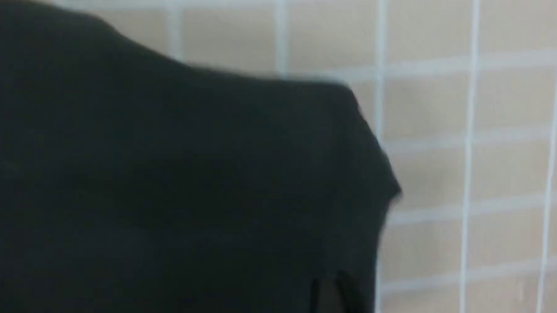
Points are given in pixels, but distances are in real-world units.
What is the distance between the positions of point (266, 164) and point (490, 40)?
14.0cm

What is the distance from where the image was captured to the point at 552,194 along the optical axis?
1.070 ft

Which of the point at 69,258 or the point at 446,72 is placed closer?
the point at 69,258

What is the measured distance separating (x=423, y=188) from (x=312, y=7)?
0.114m

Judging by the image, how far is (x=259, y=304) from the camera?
280mm

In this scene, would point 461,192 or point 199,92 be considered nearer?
point 199,92

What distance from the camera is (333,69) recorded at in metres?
0.284

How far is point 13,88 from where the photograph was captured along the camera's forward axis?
234 millimetres

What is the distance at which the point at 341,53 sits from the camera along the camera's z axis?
28.4cm

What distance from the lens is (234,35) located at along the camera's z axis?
270mm

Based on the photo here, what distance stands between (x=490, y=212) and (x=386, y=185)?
69 mm

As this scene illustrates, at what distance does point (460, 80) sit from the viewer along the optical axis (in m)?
0.301

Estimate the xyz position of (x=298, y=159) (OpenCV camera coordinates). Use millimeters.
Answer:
(9, 2, 272)

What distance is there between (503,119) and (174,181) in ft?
0.599

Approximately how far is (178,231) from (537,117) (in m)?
0.207

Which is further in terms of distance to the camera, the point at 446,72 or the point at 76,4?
the point at 446,72

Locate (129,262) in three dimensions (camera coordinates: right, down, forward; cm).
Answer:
(-7.0, 5.0, 25.6)

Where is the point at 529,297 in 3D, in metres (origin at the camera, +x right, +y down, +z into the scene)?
(0.148, 0.084, 0.334)

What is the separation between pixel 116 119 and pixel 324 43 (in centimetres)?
11.0

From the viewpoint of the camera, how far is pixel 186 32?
10.43 inches

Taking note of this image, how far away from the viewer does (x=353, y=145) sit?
285 mm
